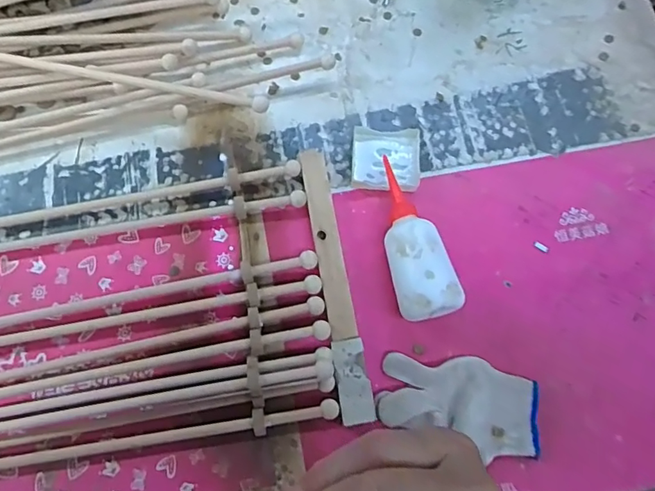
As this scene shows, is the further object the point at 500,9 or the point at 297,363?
the point at 500,9

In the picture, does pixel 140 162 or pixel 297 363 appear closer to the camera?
pixel 297 363

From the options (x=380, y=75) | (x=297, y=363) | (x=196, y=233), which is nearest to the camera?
(x=297, y=363)

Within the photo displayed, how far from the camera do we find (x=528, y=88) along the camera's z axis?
2.021 ft

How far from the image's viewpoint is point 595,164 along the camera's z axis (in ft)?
1.94

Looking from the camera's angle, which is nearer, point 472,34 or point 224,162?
point 224,162

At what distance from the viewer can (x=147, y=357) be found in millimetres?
503

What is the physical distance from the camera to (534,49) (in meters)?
0.63

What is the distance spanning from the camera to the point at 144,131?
0.57 meters

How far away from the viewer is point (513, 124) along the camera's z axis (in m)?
0.60

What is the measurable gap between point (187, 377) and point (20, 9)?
0.49 metres

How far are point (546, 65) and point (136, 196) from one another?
20.22 inches

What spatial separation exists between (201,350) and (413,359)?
215 mm

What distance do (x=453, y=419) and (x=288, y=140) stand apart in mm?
350

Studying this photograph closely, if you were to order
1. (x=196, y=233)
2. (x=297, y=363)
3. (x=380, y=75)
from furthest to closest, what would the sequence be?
(x=380, y=75), (x=196, y=233), (x=297, y=363)

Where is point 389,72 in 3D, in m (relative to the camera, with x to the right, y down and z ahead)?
(0.075, -0.211, 0.614)

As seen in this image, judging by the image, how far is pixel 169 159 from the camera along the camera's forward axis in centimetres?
56.9

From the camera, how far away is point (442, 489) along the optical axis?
171 millimetres

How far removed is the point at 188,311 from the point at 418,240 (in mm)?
248

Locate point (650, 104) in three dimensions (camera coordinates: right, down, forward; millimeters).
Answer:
(382, -167, 615)

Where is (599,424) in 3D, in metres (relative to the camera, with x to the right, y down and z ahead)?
(0.266, 0.176, 0.507)

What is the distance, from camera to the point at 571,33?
2.106 ft

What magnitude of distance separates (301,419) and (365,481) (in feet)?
1.09
